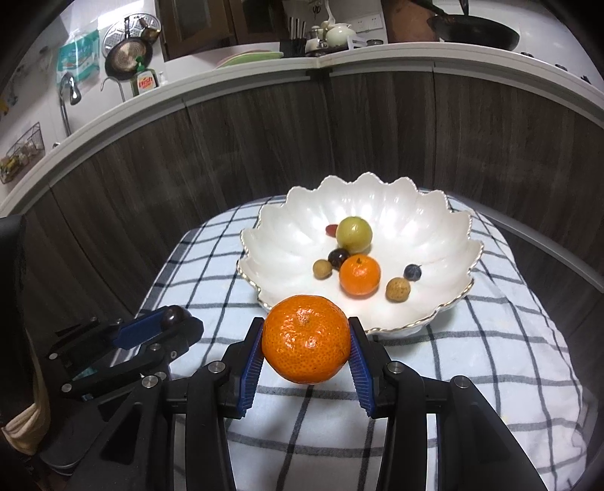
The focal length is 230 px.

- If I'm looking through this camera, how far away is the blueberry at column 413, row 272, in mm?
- I'd say 248 mm.
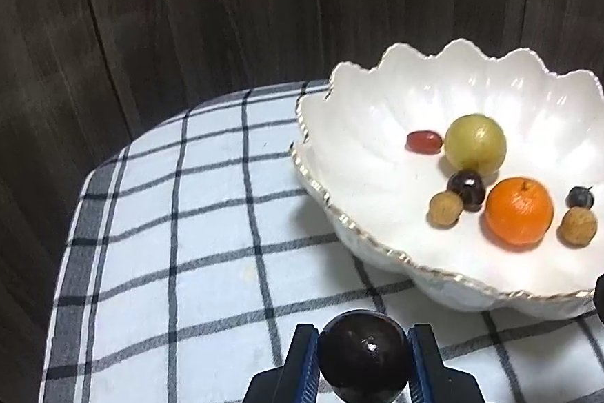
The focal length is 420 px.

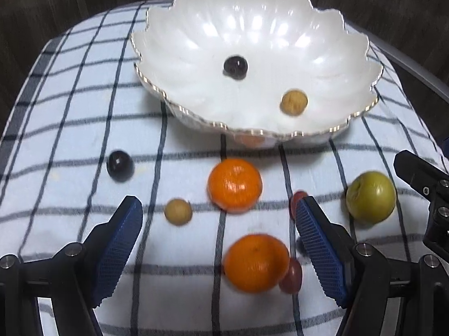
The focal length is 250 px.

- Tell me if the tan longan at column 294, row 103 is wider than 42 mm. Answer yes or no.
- No.
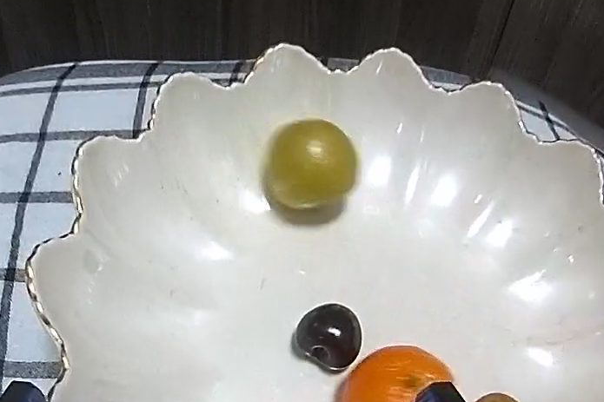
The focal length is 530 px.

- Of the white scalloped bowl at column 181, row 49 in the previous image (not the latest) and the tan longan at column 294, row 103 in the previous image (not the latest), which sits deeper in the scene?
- I think the white scalloped bowl.
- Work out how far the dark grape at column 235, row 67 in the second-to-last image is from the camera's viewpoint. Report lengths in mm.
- Somewhere near 278 mm.
